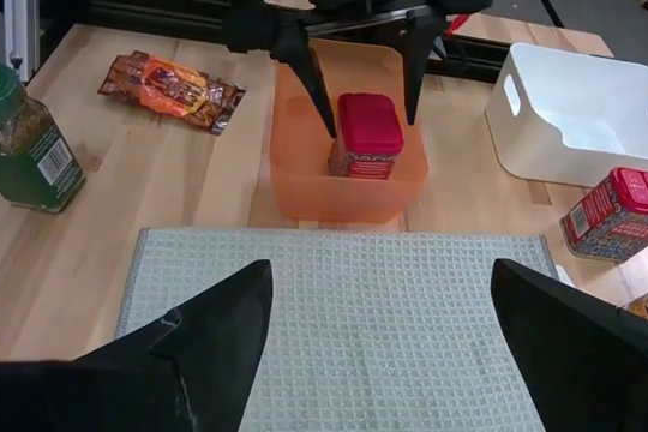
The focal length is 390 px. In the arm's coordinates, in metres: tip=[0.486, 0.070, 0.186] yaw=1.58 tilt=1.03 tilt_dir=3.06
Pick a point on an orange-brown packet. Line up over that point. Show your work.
Orange-brown packet: pixel (169, 82)
Going straight down, the gripper lands at: (328, 416)
Offset right in the image ≈ -0.178 m
Offset up in the image ≈ 0.300 m
Image right, in the arm's axes = (cos(yaw), sin(yaw)) = (cos(1.58), sin(1.58)) = (-0.009, 1.000)
Image up, in the arm's axes = (-sin(yaw), cos(yaw)) = (-1.000, -0.009)
Move = offset right × image right + offset up × image up = -0.178 × (-0.009, 1.000) + 0.300 × (-1.000, -0.009) = (-0.298, -0.181) m
Target = tip + move = (0.486, 0.070) + (-0.298, -0.181) = (0.188, -0.111) m
Length of the move = √((-0.298)² + (-0.181)²) = 0.349 m
Already lined up (within 0.02 m)? 0.349 ≥ 0.02, so no
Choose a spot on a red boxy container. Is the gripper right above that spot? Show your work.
Red boxy container: pixel (366, 136)
Going straight down, the gripper lands at: (328, 416)
Offset right in the image ≈ 0.014 m
Offset up in the image ≈ 0.181 m
Image right, in the arm's axes = (cos(yaw), sin(yaw)) = (cos(1.58), sin(1.58)) = (-0.009, 1.000)
Image up, in the arm's axes = (-sin(yaw), cos(yaw)) = (-1.000, -0.009)
Move = offset right × image right + offset up × image up = 0.014 × (-0.009, 1.000) + 0.181 × (-1.000, -0.009) = (-0.181, 0.012) m
Target = tip + move = (0.486, 0.070) + (-0.181, 0.012) = (0.305, 0.082) m
Length of the move = √((-0.181)² + 0.012²) = 0.181 m
Lined up (within 0.02 m)? 0.181 ≥ 0.02, so no
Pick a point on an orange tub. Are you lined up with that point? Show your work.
Orange tub: pixel (347, 180)
Going straight down, the gripper lands at: (328, 416)
Offset right in the image ≈ 0.002 m
Offset up in the image ≈ 0.151 m
Image right, in the arm's axes = (cos(yaw), sin(yaw)) = (cos(1.58), sin(1.58)) = (-0.009, 1.000)
Image up, in the arm's axes = (-sin(yaw), cos(yaw)) = (-1.000, -0.009)
Move = offset right × image right + offset up × image up = 0.002 × (-0.009, 1.000) + 0.151 × (-1.000, -0.009) = (-0.151, 0.001) m
Target = tip + move = (0.486, 0.070) + (-0.151, 0.001) = (0.335, 0.071) m
Length of the move = √((-0.151)² + 0.001²) = 0.151 m
Lined up (within 0.02 m)? 0.151 ≥ 0.02, so no
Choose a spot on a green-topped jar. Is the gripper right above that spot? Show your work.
Green-topped jar: pixel (17, 136)
Going straight down, the gripper lands at: (328, 416)
Offset right in the image ≈ -0.217 m
Offset up in the image ≈ 0.142 m
Image right, in the arm's axes = (cos(yaw), sin(yaw)) = (cos(1.58), sin(1.58)) = (-0.009, 1.000)
Image up, in the arm's axes = (-sin(yaw), cos(yaw)) = (-1.000, -0.009)
Move = offset right × image right + offset up × image up = -0.217 × (-0.009, 1.000) + 0.142 × (-1.000, -0.009) = (-0.140, -0.218) m
Target = tip + move = (0.486, 0.070) + (-0.140, -0.218) = (0.346, -0.148) m
Length of the move = √((-0.140)² + (-0.218)²) = 0.259 m
Lined up (within 0.02 m)? 0.259 ≥ 0.02, so no
